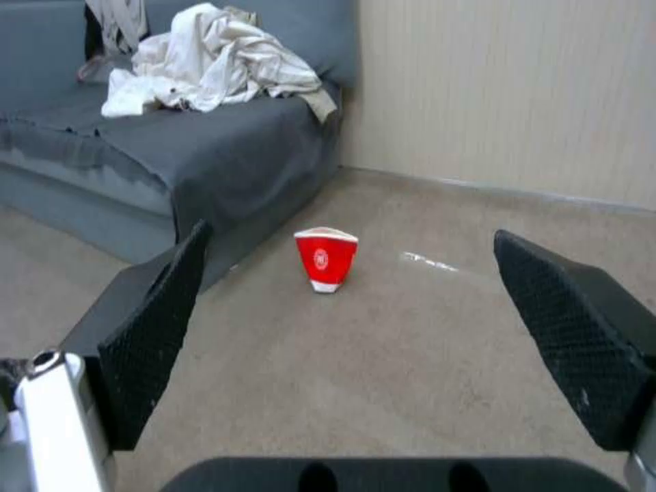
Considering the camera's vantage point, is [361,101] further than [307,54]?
Yes

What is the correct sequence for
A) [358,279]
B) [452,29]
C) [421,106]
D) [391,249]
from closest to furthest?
1. [358,279]
2. [391,249]
3. [452,29]
4. [421,106]

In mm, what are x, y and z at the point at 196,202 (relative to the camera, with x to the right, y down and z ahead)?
(-280, -72, 706)

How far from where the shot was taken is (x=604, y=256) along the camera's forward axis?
80.1 cm

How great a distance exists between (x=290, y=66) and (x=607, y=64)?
86.2 cm

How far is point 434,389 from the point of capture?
1.887 feet

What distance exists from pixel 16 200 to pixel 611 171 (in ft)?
6.706

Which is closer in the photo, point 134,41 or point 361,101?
point 361,101

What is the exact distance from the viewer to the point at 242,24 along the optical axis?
99.9 cm

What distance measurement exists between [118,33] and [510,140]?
63.73 inches

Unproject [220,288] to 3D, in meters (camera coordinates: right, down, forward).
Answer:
(-0.272, 0.075, 0.839)

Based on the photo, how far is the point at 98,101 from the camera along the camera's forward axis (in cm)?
115.0

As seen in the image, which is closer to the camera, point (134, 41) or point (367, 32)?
point (367, 32)

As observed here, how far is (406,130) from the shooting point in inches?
46.21

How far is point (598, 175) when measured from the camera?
95.2 centimetres

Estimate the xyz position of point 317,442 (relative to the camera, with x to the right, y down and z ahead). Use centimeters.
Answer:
(-1.8, 22.8, 52.1)

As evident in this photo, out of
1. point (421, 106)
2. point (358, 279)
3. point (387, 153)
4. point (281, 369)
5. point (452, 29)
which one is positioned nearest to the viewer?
point (281, 369)

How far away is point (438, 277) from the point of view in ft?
2.615

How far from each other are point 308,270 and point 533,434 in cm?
49.4

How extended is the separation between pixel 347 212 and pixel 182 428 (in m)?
0.681

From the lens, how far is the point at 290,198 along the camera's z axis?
1.034 meters

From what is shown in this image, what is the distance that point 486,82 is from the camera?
39.68 inches

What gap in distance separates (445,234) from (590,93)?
483mm
